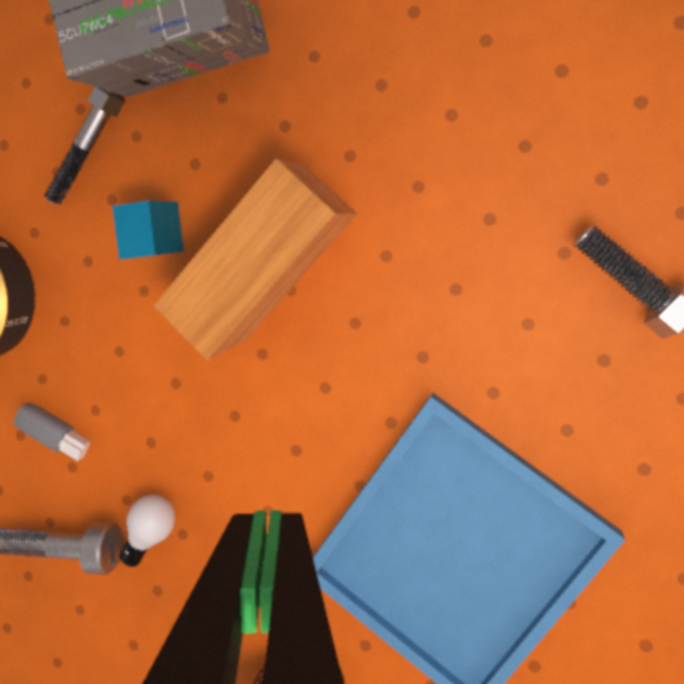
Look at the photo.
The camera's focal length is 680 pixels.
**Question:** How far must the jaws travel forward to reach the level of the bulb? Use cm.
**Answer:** 26.3 centimeters

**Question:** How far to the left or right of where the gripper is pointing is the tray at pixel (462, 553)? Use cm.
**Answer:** right by 8.7 centimeters

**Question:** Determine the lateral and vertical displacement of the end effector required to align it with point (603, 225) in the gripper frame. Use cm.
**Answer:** right by 15.7 centimeters / up by 1.5 centimeters

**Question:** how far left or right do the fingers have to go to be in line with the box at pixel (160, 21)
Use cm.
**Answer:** left by 7.3 centimeters

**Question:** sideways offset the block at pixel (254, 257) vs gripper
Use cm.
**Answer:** left by 2.6 centimeters

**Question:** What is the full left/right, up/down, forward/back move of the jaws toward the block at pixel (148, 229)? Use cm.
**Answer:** left by 8.9 centimeters / up by 0.8 centimeters / forward by 27.5 centimeters

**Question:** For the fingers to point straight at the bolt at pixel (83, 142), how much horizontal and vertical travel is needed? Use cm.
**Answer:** left by 13.6 centimeters / up by 5.6 centimeters

